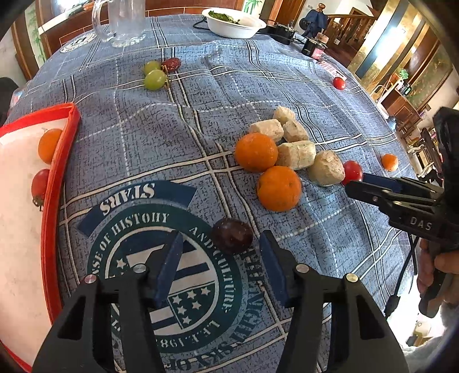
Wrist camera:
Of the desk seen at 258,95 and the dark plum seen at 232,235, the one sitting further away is the desk.
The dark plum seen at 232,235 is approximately 29 mm in width.
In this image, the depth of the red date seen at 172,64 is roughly 191 mm.
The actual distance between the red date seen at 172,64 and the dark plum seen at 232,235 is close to 226 mm.
